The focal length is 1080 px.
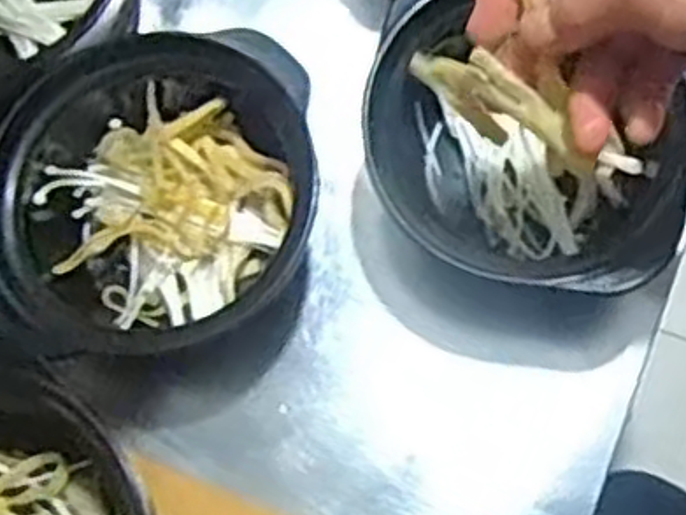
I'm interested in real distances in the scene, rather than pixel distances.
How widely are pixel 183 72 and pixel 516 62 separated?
0.21 meters

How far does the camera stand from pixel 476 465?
59.9 cm

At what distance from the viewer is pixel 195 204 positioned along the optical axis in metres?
0.61

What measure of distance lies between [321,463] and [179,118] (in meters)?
0.21

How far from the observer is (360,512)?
1.943 ft

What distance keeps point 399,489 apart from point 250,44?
25.2cm

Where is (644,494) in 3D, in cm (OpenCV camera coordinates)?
(36.5, 28.7, 129.6)

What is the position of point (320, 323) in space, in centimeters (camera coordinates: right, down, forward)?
(-1.2, 3.7, 61.9)

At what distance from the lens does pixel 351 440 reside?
0.60 metres

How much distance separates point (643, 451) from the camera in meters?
1.32

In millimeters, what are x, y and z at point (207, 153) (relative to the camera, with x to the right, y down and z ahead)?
(-74, -58, 609)

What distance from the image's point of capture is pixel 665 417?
4.341ft

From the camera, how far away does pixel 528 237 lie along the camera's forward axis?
595 millimetres

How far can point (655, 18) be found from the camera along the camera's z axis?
0.38m

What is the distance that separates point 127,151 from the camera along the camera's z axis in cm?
62.2

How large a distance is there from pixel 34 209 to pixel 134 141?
0.07m

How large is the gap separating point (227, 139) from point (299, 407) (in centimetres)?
15.7

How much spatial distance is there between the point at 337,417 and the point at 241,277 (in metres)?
0.09
